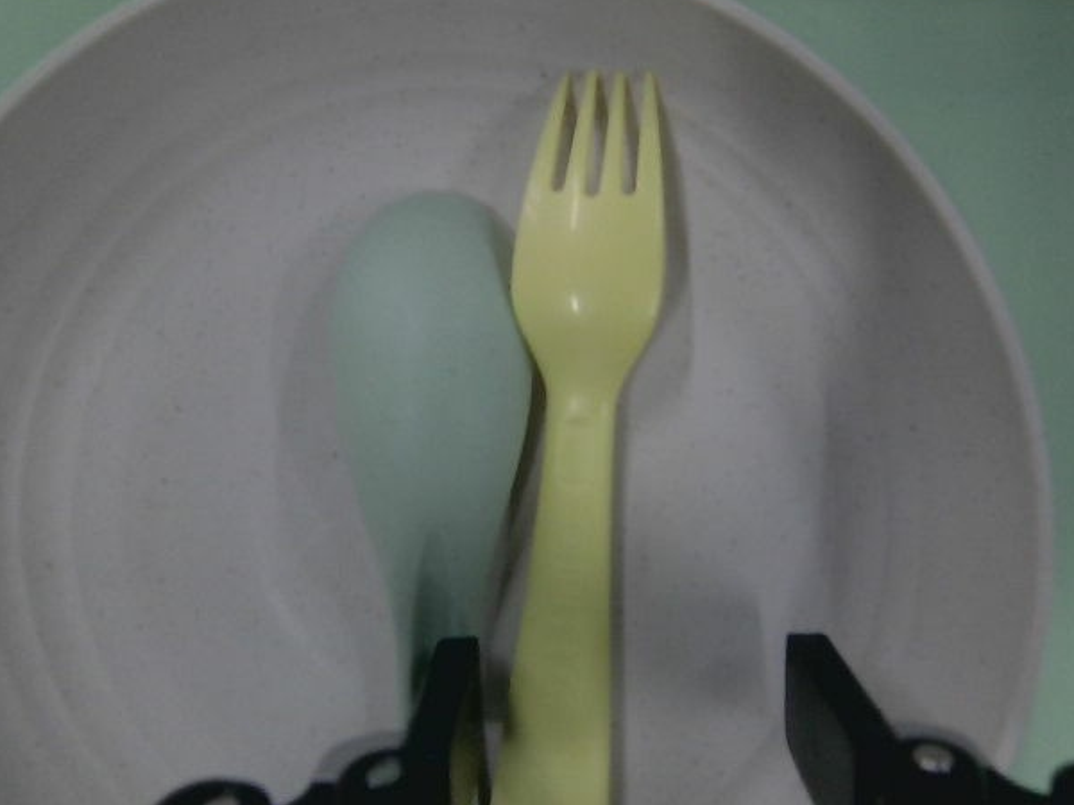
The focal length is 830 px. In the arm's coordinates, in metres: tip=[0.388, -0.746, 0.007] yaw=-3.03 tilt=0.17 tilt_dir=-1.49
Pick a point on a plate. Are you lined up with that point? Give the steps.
Plate: pixel (835, 471)
Going straight down, the gripper lands at: (631, 679)
Error right in the image: about 0.040 m
Error up in the image: about 0.039 m
Image right, in the arm's axes = (cos(yaw), sin(yaw)) = (cos(-3.03), sin(-3.03)) = (-0.994, -0.111)
Image up, in the arm's axes = (-sin(yaw), cos(yaw)) = (0.111, -0.994)
Move = error right * image right + error up * image up = 0.040 * (-0.994, -0.111) + 0.039 * (0.111, -0.994) = (-0.035, -0.043) m
New position = tip + move = (0.388, -0.746) + (-0.035, -0.043) = (0.353, -0.789) m
Distance to move = sqrt((-0.035)^2 + (-0.043)^2) = 0.055 m
Lined up (within 0.02 m)? 0.055 >= 0.02, so no
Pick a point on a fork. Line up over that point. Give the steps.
Fork: pixel (588, 278)
Going straight down, the gripper lands at: (631, 679)
Error right in the image: about -0.007 m
Error up in the image: about 0.074 m
Image right, in the arm's axes = (cos(yaw), sin(yaw)) = (cos(-3.03), sin(-3.03)) = (-0.994, -0.111)
Image up, in the arm's axes = (-sin(yaw), cos(yaw)) = (0.111, -0.994)
Move = error right * image right + error up * image up = -0.007 * (-0.994, -0.111) + 0.074 * (0.111, -0.994) = (0.015, -0.073) m
New position = tip + move = (0.388, -0.746) + (0.015, -0.073) = (0.403, -0.819) m
Distance to move = sqrt(0.015^2 + (-0.073)^2) = 0.075 m
Lined up to begin with (within 0.02 m)? 0.075 >= 0.02, so no
